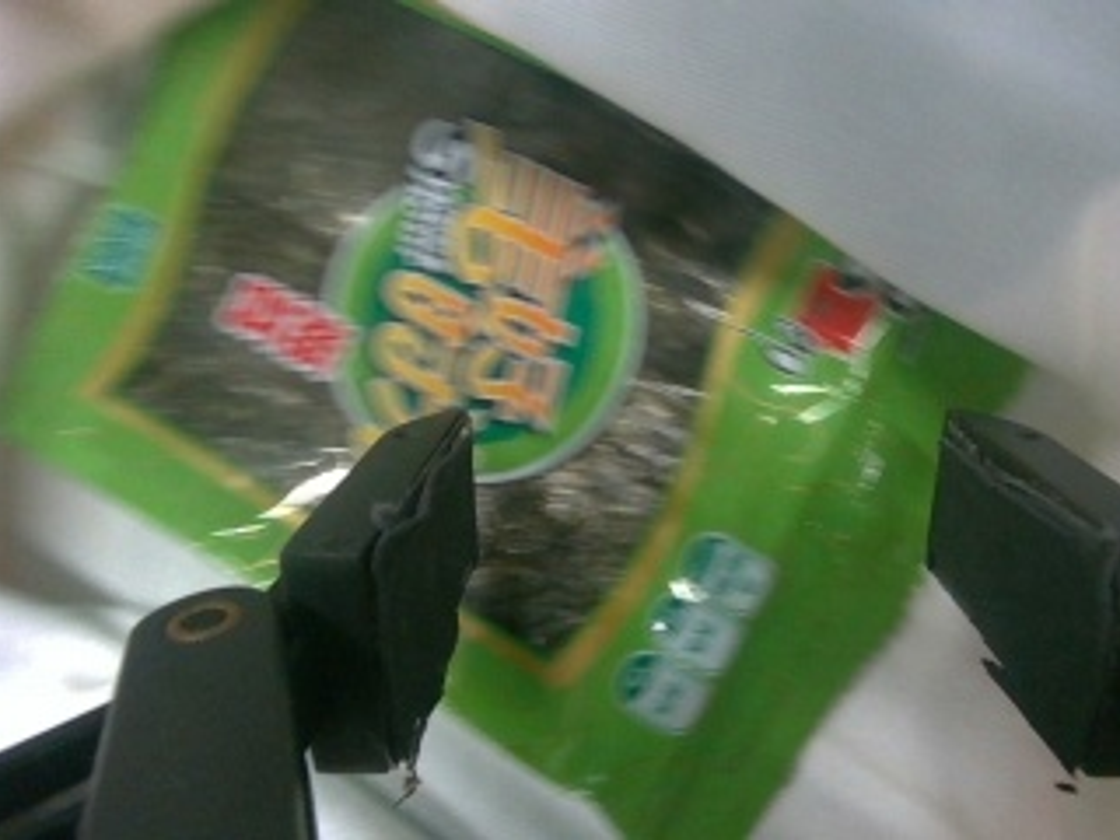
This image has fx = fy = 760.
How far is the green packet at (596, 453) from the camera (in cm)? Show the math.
Actual size ≈ 14.5 cm
Opposite edges: (131, 157), (884, 636)
Size in pixels = √((884 − 131)² + (636 − 157)²) = 892 px
Distance = focal length × actual size ÷ size in pixels = 760 × 14.5 ÷ 892 = 12.4 cm
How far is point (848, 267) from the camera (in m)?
0.11
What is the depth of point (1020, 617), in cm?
7.9
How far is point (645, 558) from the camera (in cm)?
11.4
